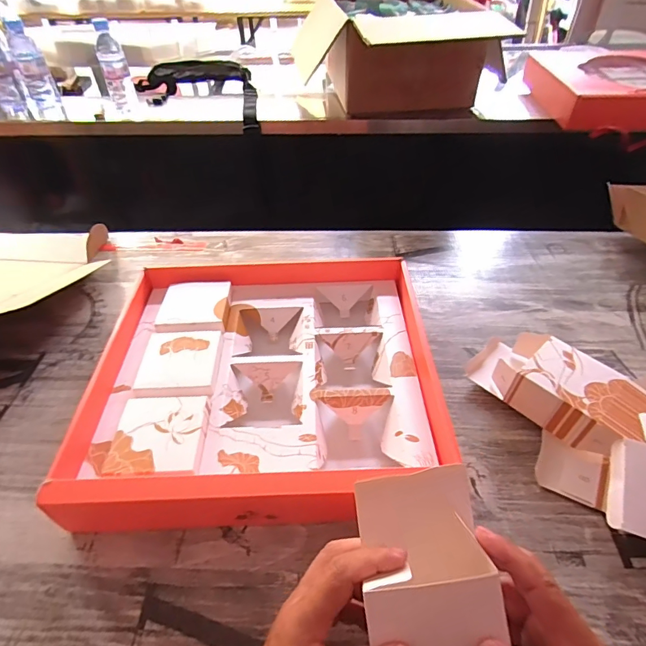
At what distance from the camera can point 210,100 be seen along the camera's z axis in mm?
1096

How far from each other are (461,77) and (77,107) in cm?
95.4

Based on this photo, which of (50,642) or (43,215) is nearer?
(50,642)

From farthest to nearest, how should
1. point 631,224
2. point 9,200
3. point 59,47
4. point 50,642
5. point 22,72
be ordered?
point 9,200, point 59,47, point 22,72, point 631,224, point 50,642

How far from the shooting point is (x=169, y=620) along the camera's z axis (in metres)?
0.362

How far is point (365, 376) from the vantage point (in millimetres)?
540

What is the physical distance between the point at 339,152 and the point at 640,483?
1.699m

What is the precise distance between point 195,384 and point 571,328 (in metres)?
0.503

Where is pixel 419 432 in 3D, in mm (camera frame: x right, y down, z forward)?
(99, 113, 441)

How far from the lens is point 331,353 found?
1.800 ft

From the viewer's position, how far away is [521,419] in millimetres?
486

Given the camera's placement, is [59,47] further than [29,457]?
Yes

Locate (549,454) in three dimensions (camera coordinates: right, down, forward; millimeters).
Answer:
(237, 138, 451)

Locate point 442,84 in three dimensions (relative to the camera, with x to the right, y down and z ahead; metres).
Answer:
(0.284, -0.564, 1.019)

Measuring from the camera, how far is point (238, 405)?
0.484m

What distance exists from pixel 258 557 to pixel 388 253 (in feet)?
1.661

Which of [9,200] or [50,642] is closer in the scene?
[50,642]

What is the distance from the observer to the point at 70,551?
0.402 metres

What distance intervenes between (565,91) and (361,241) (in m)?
0.586

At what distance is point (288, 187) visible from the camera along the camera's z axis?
7.059ft

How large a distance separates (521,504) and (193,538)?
12.59 inches

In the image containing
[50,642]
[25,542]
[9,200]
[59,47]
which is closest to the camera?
[50,642]

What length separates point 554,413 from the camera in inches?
17.83
